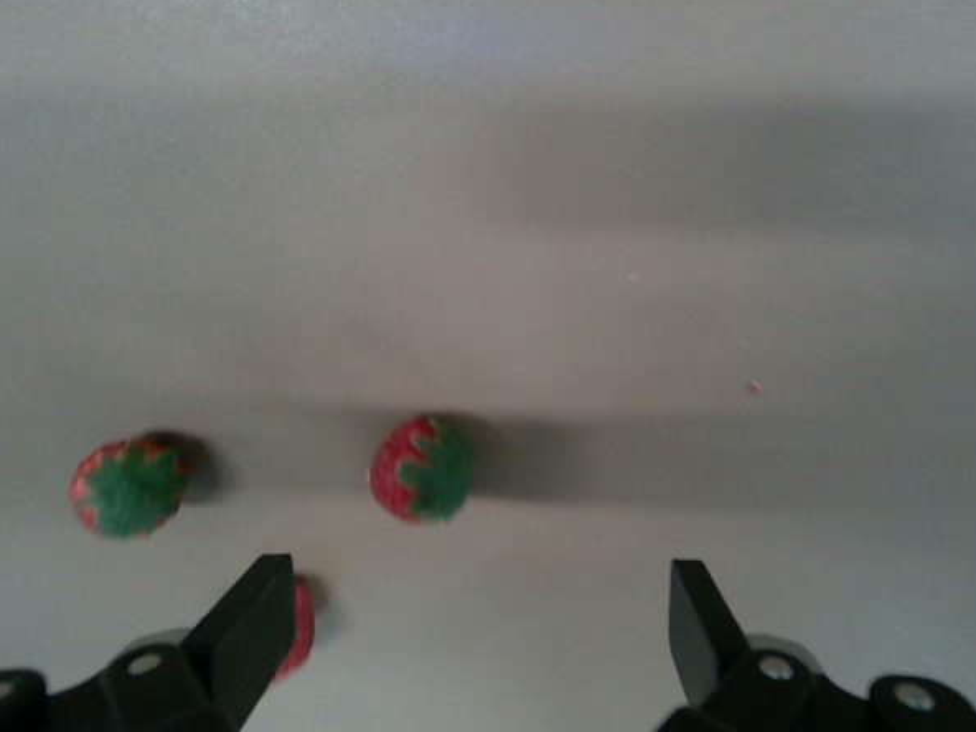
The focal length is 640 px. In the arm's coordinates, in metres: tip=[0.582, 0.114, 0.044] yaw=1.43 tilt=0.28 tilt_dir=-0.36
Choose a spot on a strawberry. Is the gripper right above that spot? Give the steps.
Strawberry: at (421, 467)
Where the gripper would land: (504, 463)
Error right in the picture ≈ -0.022 m
Error up in the picture ≈ 0.013 m
Picture right, in the arm's axes = (cos(yaw), sin(yaw)) = (cos(1.43), sin(1.43)) = (0.140, 0.990)
Picture up, in the arm's axes = (-sin(yaw), cos(yaw)) = (-0.990, 0.140)
Move = error right * picture right + error up * picture up = -0.022 * (0.140, 0.990) + 0.013 * (-0.990, 0.140) = (-0.016, -0.020) m
Goal = tip + move = (0.582, 0.114) + (-0.016, -0.020) = (0.566, 0.094) m
Length of the move = sqrt((-0.016)^2 + (-0.020)^2) = 0.026 m
Lined up (within 0.02 m)? 0.026 >= 0.02, so no
